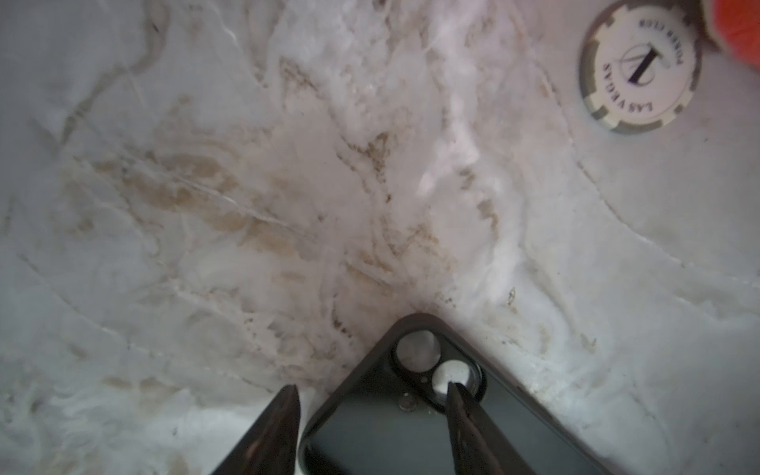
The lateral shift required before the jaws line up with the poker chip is 9 cm to the right.
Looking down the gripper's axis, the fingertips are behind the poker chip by 4 cm.
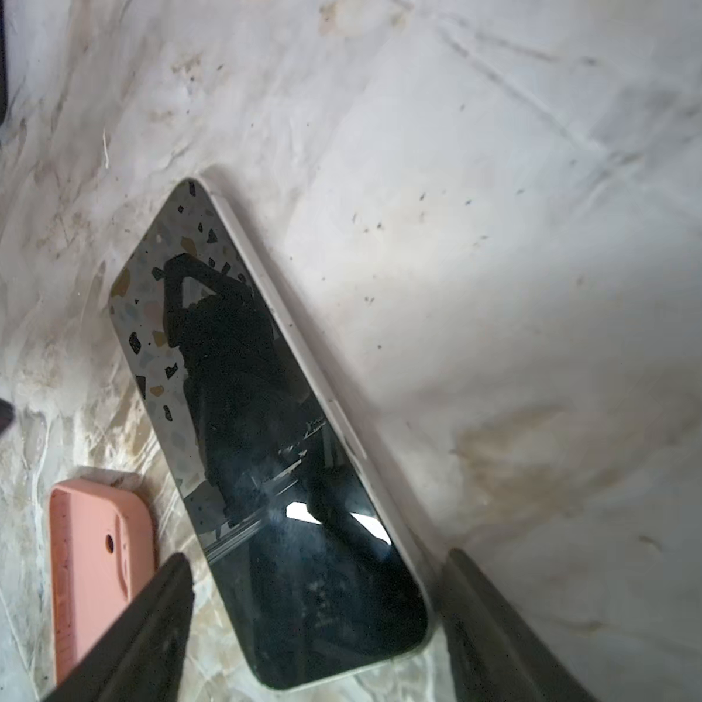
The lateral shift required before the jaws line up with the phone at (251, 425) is 2 cm to the left.
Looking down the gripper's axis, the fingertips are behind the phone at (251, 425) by 4 cm.
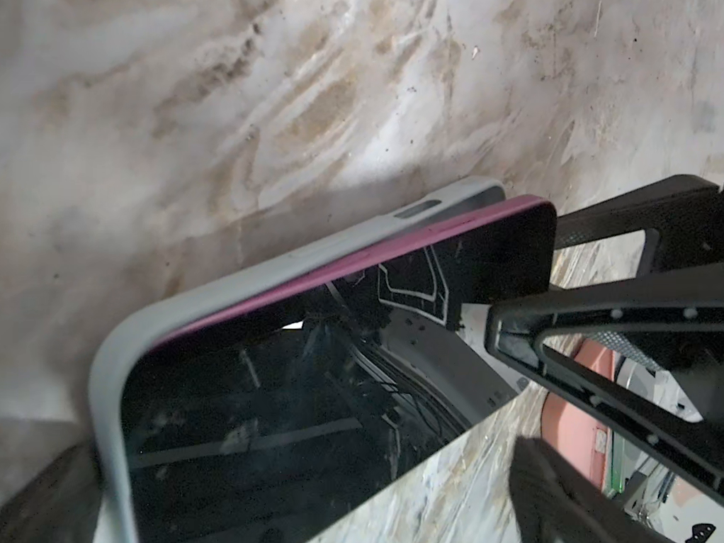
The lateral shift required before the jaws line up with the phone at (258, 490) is 1 cm to the left.
